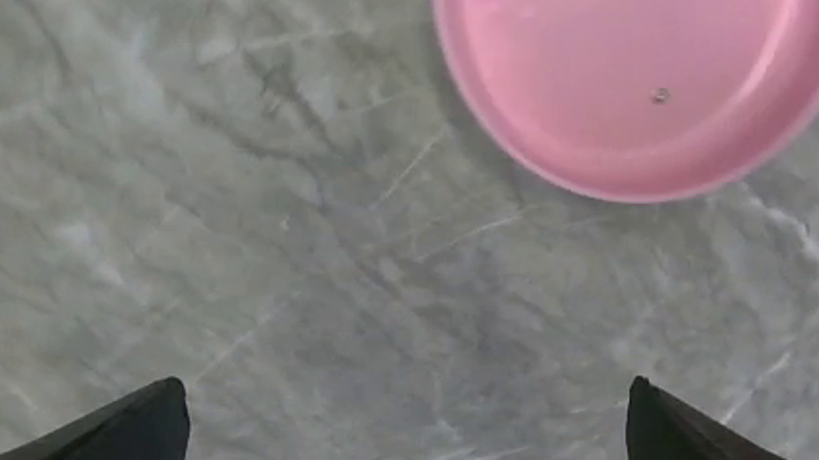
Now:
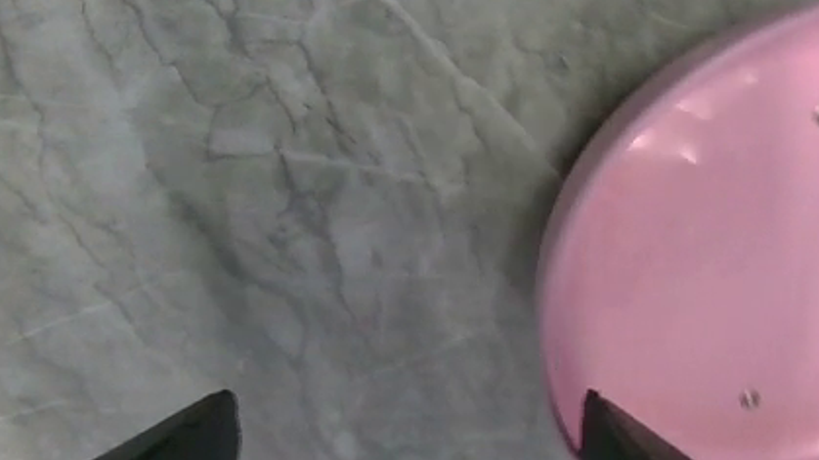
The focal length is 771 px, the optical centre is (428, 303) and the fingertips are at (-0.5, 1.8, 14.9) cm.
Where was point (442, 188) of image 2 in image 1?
[360, 31]
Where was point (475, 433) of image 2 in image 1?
[481, 226]
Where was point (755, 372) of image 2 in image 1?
[656, 68]
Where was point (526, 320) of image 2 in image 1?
[470, 112]
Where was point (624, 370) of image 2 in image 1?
[554, 122]
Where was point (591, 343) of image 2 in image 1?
[520, 111]
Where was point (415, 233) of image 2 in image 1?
[357, 72]
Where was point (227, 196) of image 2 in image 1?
[222, 93]
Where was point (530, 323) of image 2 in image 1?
[474, 114]
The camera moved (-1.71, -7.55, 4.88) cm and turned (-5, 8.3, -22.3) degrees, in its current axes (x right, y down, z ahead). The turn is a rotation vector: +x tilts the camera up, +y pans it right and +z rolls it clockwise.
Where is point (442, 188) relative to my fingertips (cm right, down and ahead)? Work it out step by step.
Match in image 1: (360, 31)
Lens distortion: small
With the camera's turn undone = (360, 31) rotated by (5, -8.3, 22.3) degrees = (372, -78)
Disparity in y = -78 - 188 = -266 px
Pixels from centre = -78 - 303 = -381 px
Depth = (focal length * move down - pixels from centre * move ahead) / disparity = (771 * (-7.55) - (-381) * 4.88) / (-266) = (-5821.05 - (-1859.28)) / (-266) = -3961.77 / (-266) = 14.9 cm
Right of the camera = (x - centre x) * depth / focal length = (442 - 428) * 14.9 / 771 = 0.3 cm
Down from the camera = (y - centre y) * depth / focal length = (188 - 303) * 14.9 / 771 = -2.2 cm
From the fingertips = (right, down, depth) - fingertips = (0.3, -2.2, 14.9) - (-0.5, 1.8, 14.9) = (0.8, -4.0, 0.0) cm
Between the fingers? no
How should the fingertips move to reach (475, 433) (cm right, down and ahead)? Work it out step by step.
Match in image 1: (481, 226)
Lens distortion: small
With the camera's turn undone = (481, 226) rotated by (5, -8.3, 22.3) degrees = (410, 164)
Disparity in y = 164 - 433 = -269 px
Pixels from centre = 164 - 303 = -139 px
Depth = (focal length * move down - pixels from centre * move ahead) / disparity = (771 * (-7.55) - (-139) * 4.88) / (-269) = (-5821.05 - (-678.32)) / (-269) = -5142.73 / (-269) = 19.1 cm
Right of the camera = (x - centre x) * depth / focal length = (475 - 428) * 19.1 / 771 = 1.2 cm
Down from the camera = (y - centre y) * depth / focal length = (433 - 303) * 19.1 / 771 = 3.2 cm
From the fingertips = (right, down, depth) - fingertips = (1.2, 3.2, 19.1) - (-0.5, 1.8, 14.9) = (1.7, 1.4, 4.2) cm
Between the fingers? no
